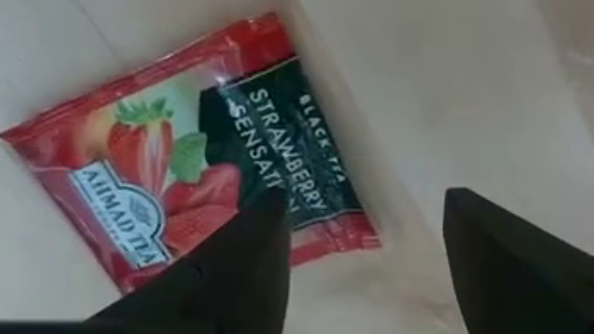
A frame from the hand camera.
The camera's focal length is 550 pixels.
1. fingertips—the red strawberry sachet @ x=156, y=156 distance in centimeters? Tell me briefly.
About 6 cm from the red strawberry sachet @ x=156, y=156.
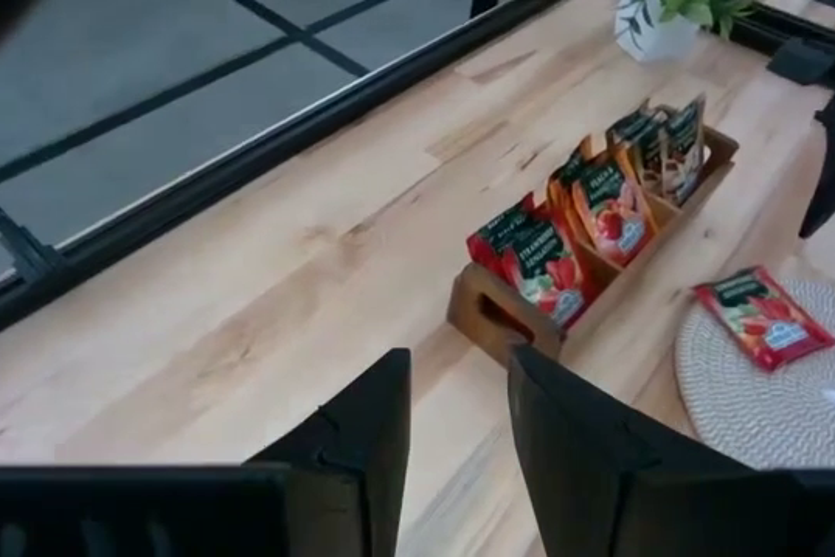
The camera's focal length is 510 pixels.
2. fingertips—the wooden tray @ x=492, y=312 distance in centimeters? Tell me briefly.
About 20 cm from the wooden tray.
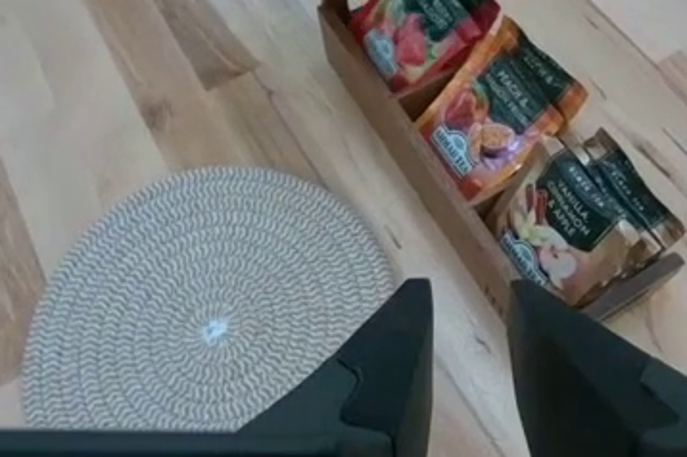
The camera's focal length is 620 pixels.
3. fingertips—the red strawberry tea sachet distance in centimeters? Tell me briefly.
About 27 cm from the red strawberry tea sachet.
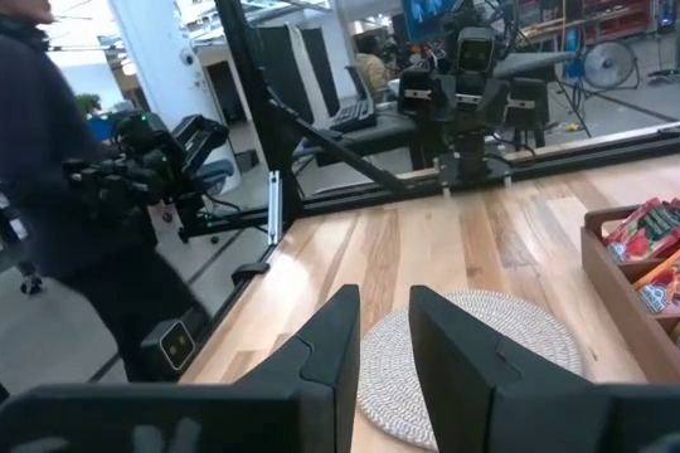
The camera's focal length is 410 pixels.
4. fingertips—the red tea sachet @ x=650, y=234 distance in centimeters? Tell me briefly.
About 37 cm from the red tea sachet @ x=650, y=234.
